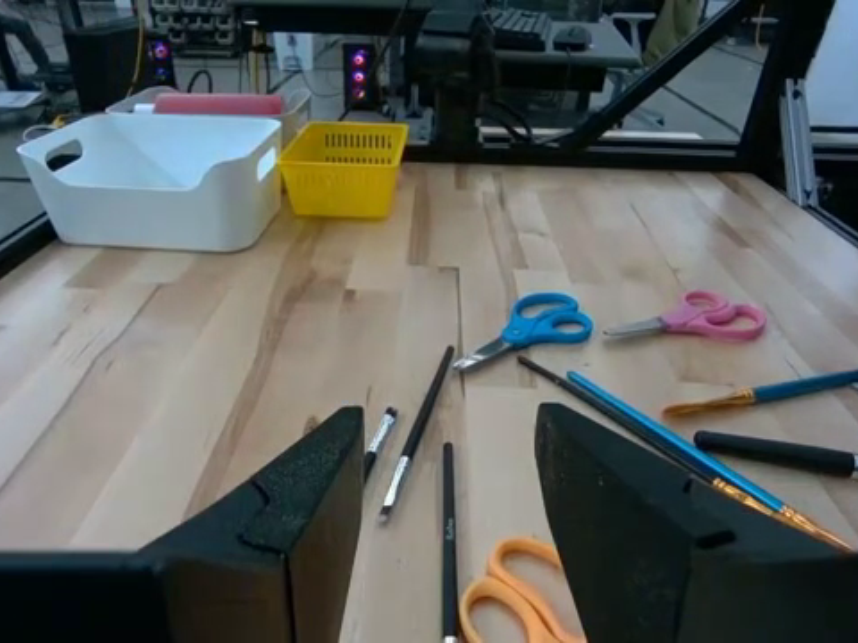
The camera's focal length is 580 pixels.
Measured at the fingertips, my distance to the orange scissors seen at (499, 586) is 15 centimetres.
To line up with the blue scissors seen at (528, 331), the gripper must shift right.
